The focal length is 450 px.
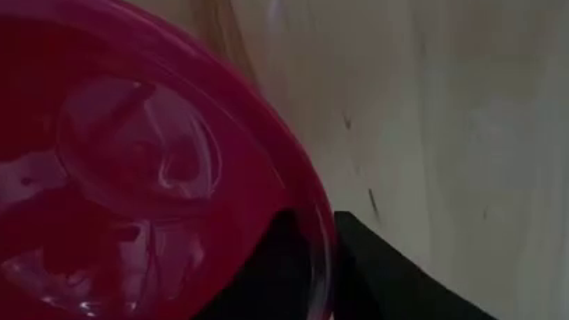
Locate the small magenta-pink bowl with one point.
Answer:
(58, 164)

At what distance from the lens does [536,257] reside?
161 millimetres

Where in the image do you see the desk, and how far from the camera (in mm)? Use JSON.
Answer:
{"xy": [519, 66], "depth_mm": 127}

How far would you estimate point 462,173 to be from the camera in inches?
5.73

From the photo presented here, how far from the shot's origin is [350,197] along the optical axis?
153mm

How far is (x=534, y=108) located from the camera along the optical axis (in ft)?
0.44

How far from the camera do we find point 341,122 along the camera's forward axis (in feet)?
0.46

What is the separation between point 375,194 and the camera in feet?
0.50

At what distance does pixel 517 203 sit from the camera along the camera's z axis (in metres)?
0.15

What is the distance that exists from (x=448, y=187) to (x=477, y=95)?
0.107 ft

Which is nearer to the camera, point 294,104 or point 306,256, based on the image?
point 306,256

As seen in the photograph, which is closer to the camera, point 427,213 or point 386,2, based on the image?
point 386,2

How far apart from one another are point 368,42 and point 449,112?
0.108 ft

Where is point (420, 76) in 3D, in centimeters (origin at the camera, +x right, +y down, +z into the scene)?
(3.9, -2.4, 13.0)

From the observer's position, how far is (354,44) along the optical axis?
126mm

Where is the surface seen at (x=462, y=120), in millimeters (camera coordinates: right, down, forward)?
(53, -12, 136)

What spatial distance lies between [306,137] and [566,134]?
0.08m

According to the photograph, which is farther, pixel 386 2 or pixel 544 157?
pixel 544 157

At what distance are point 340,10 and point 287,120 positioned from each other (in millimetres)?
36
